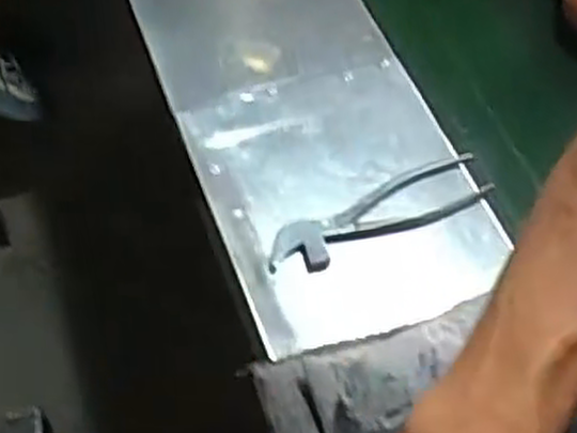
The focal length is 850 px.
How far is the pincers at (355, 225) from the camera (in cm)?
70.7
